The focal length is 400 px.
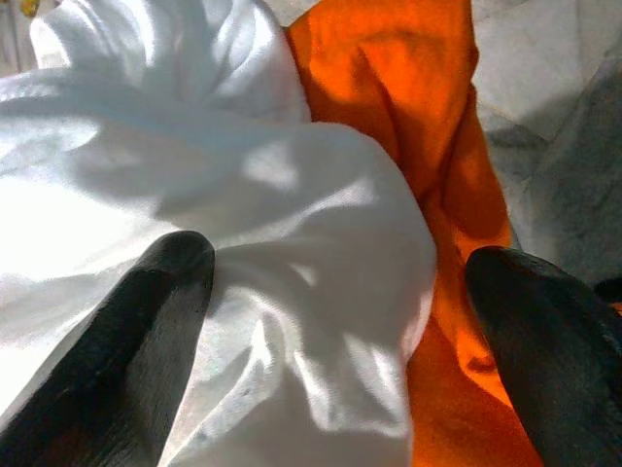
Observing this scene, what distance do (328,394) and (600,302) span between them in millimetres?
60

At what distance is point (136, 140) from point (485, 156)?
0.361 feet

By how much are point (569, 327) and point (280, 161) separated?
0.082 meters

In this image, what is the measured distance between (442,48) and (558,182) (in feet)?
1.949

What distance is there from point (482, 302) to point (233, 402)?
0.067 meters

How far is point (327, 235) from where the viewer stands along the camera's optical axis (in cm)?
10.8

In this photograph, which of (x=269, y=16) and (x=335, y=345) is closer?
(x=335, y=345)

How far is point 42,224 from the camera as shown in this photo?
0.105m

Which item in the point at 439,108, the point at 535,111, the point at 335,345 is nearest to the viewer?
the point at 335,345

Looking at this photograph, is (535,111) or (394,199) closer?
(394,199)

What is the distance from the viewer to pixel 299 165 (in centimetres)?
11.6

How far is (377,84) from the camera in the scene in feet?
0.461

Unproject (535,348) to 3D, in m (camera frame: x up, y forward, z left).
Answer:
(-0.022, 0.072, -0.042)

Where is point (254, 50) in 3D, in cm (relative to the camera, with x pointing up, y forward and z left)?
(7.3, 15.6, 2.3)

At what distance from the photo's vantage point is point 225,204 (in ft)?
0.371

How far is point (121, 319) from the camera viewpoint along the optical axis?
6.3cm

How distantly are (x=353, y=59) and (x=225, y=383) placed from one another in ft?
0.389

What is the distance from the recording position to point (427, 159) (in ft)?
0.439

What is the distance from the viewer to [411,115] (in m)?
0.135

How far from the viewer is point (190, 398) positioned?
98 mm

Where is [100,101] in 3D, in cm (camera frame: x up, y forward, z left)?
(3.9, 11.6, 6.3)

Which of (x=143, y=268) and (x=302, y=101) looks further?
(x=302, y=101)

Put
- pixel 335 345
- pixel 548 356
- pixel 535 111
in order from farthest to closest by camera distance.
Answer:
pixel 535 111 > pixel 335 345 > pixel 548 356
